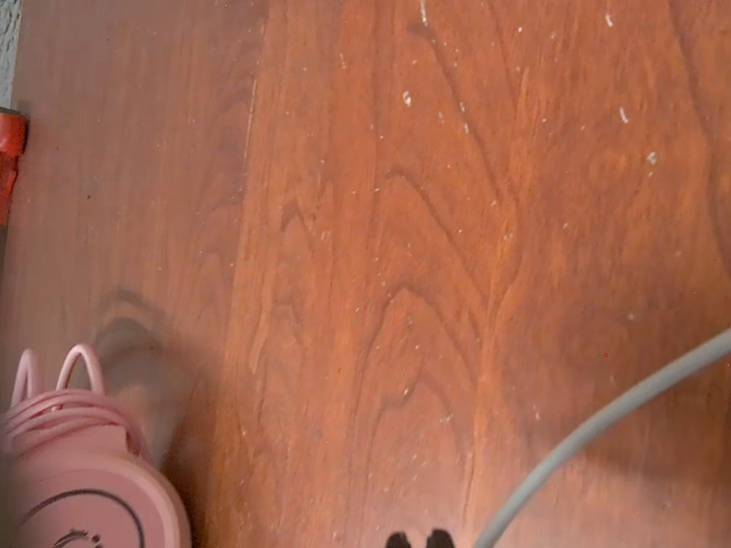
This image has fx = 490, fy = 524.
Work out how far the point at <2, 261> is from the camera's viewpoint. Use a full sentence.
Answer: From where the picture was taken, the point at <2, 261> is about 0.580m away.
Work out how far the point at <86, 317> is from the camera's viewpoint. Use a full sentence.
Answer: From where the picture was taken, the point at <86, 317> is about 0.390m away.
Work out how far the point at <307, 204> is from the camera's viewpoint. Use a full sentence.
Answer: From where the picture was taken, the point at <307, 204> is about 0.216m away.
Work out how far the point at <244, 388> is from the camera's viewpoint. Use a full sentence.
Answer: From where the picture was taken, the point at <244, 388> is about 0.237m away.
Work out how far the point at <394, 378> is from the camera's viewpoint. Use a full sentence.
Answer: From where the picture was taken, the point at <394, 378> is about 0.173m away.
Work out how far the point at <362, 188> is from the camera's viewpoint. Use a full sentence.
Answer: From where the picture was taken, the point at <362, 188> is about 0.193m away.
